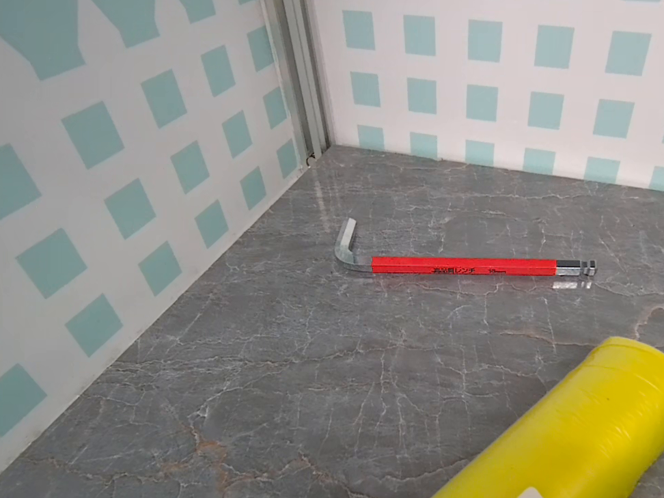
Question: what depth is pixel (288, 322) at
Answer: About 30.0 centimeters.

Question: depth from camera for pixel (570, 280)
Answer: About 28.2 centimeters.

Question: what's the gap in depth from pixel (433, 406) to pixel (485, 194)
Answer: About 14.5 centimeters.

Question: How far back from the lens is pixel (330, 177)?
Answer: About 43.4 centimeters.

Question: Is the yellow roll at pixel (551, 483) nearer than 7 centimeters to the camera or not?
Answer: No.

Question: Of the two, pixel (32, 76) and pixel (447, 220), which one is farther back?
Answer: Pixel (447, 220).

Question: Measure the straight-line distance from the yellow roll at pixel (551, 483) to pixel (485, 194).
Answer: About 26.7 centimeters.

